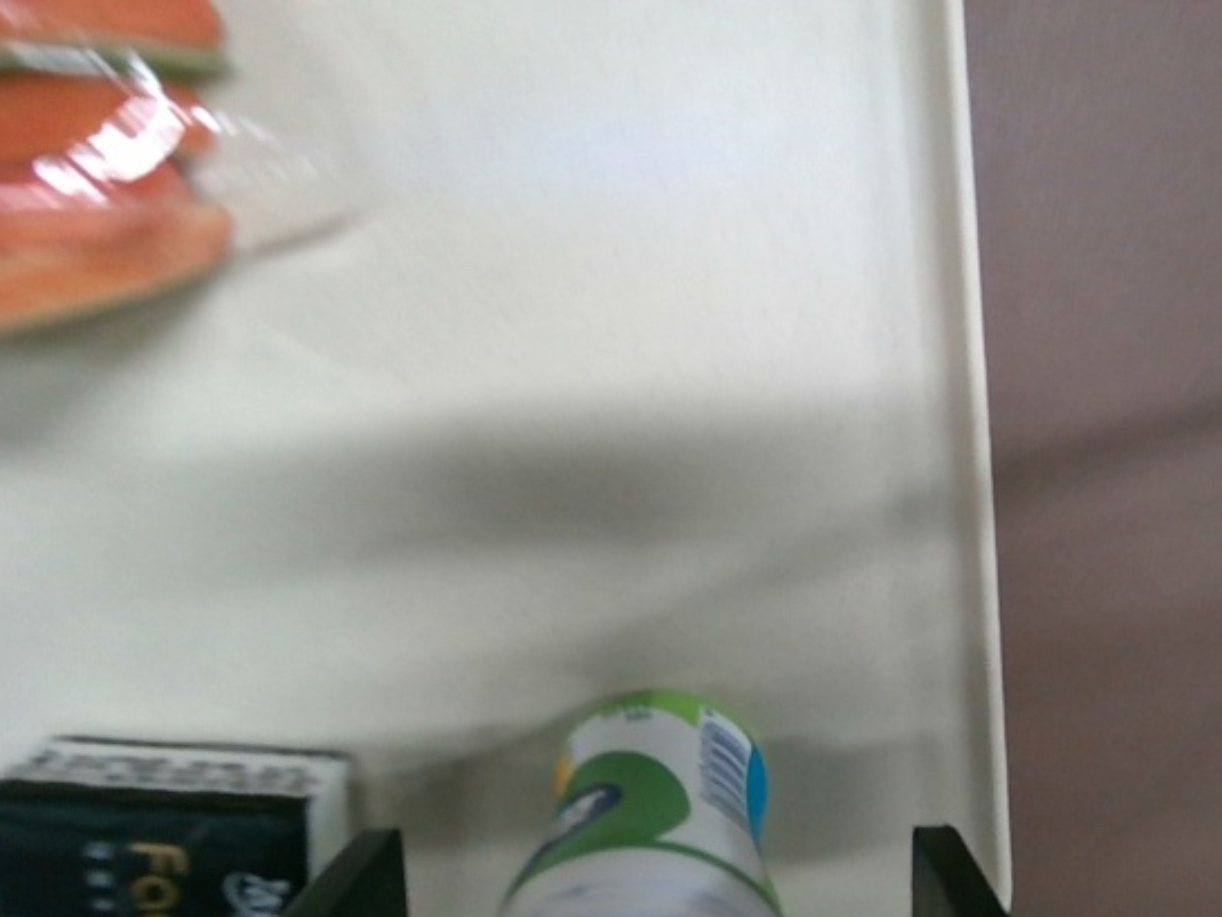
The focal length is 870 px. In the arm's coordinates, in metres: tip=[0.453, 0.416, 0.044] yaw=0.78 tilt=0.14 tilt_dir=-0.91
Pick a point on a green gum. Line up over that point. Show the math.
Green gum: pixel (646, 900)
Where the gripper would land: (666, 836)
Error right in the picture ≈ -0.001 m
Error up in the picture ≈ 0.006 m (measured parallel to the ground, though from here the point appears below the landing spot)
Picture right, in the arm's axes = (cos(yaw), sin(yaw)) = (cos(0.78), sin(0.78)) = (0.711, 0.703)
Picture up, in the arm's axes = (-sin(yaw), cos(yaw)) = (-0.703, 0.711)
Move = error right × picture right + error up × picture up = -0.001 × (0.711, 0.703) + 0.006 × (-0.703, 0.711) = (-0.005, 0.004) m
New position = tip + move = (0.453, 0.416) + (-0.005, 0.004) = (0.448, 0.420) m
Distance to move = √((-0.005)² + 0.004²) = 0.006 m
Lined up before the move (within 0.02 m)? 0.006 < 0.02, so yes
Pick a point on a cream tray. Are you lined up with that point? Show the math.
Cream tray: pixel (669, 337)
Where the gripper would land: (666, 836)
Error right in the picture ≈ 0.000 m
Error up in the picture ≈ 0.086 m
Picture right, in the arm's axes = (cos(yaw), sin(yaw)) = (cos(0.78), sin(0.78)) = (0.711, 0.703)
Picture up, in the arm's axes = (-sin(yaw), cos(yaw)) = (-0.703, 0.711)
Move = error right × picture right + error up × picture up = 0.000 × (0.711, 0.703) + 0.086 × (-0.703, 0.711) = (-0.060, 0.061) m
New position = tip + move = (0.453, 0.416) + (-0.060, 0.061) = (0.393, 0.477) m
Distance to move = √((-0.060)² + 0.061²) = 0.086 m
Lined up (within 0.02 m)? 0.086 ≥ 0.02, so no
